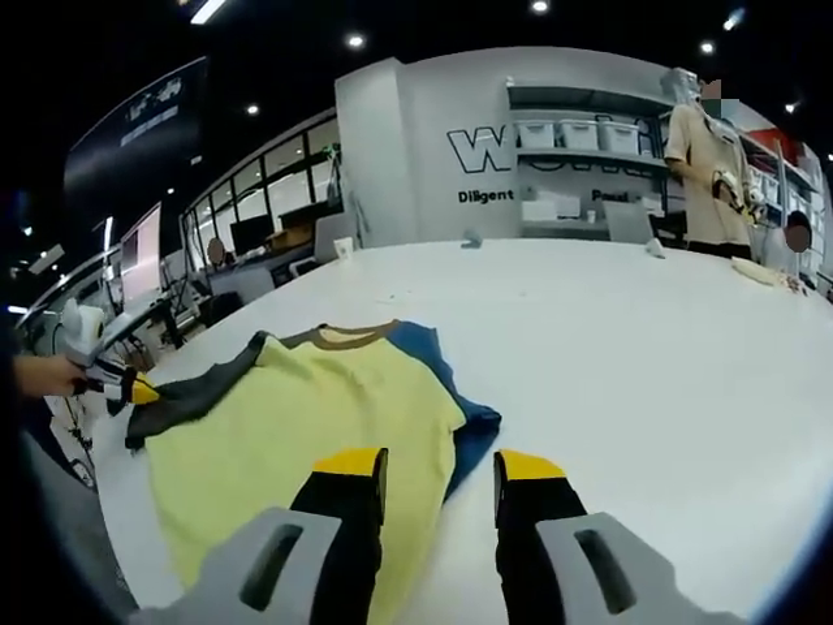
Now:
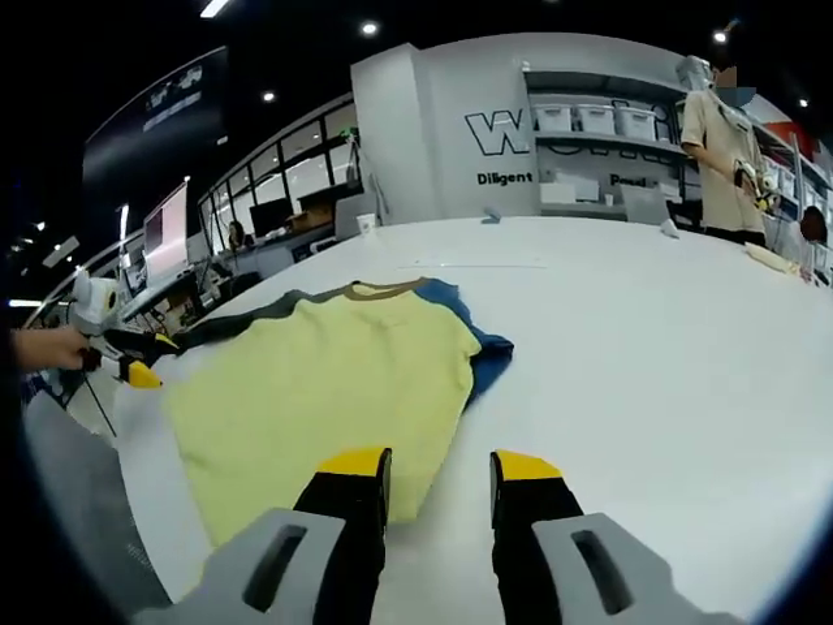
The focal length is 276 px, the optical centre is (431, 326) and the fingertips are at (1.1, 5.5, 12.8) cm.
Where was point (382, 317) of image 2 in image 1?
[352, 372]
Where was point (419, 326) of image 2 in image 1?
[396, 385]
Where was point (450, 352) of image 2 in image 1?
[431, 423]
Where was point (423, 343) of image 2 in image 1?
[398, 410]
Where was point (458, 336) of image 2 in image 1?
[439, 403]
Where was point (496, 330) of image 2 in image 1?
[480, 391]
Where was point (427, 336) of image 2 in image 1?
[405, 399]
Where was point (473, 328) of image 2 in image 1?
[454, 394]
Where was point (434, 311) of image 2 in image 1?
[410, 366]
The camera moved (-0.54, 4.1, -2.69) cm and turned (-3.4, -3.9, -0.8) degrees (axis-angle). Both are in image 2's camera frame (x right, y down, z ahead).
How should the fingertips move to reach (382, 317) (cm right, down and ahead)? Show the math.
In image 1: (352, 372)
Lens distortion: small
With the camera's turn undone = (352, 372) rotated by (3.4, 3.9, 0.8) degrees = (372, 354)
Disparity in y = 354 - 317 = 37 px
Pixels from centre = 354 - 326 = 28 px
Depth = (focal length * move down - pixels from centre * move ahead) / disparity = (276 * 4.1 - 28 * (-2.69)) / 37 = (1131.6 - (-75.32)) / 37 = 1206.92 / 37 = 32.6 cm
Right of the camera: about -6.0 cm
Down from the camera: about -1.1 cm
From the fingertips = (right, down, depth) - fingertips = (-6.0, -1.1, 32.6) - (1.1, 5.5, 12.8) = (-7.1, -6.6, 19.8) cm
Between the fingers? no
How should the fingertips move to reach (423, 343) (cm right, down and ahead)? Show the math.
In image 1: (398, 410)
Lens distortion: small
With the camera's turn undone = (398, 410) rotated by (3.4, 3.9, 0.8) degrees = (416, 392)
Disparity in y = 392 - 343 = 49 px
Pixels from centre = 392 - 326 = 66 px
Depth = (focal length * move down - pixels from centre * move ahead) / disparity = (276 * 4.1 - 66 * (-2.69)) / 49 = (1131.6 - (-177.54)) / 49 = 1309.14 / 49 = 26.7 cm
Right of the camera = (x - centre x) * depth / focal length = (423 - 431) * 26.7 / 276 = -0.8 cm
Down from the camera = (y - centre y) * depth / focal length = (343 - 326) * 26.7 / 276 = 1.6 cm
From the fingertips = (right, down, depth) - fingertips = (-0.8, 1.6, 26.7) - (1.1, 5.5, 12.8) = (-1.9, -3.9, 13.9) cm
Between the fingers? no
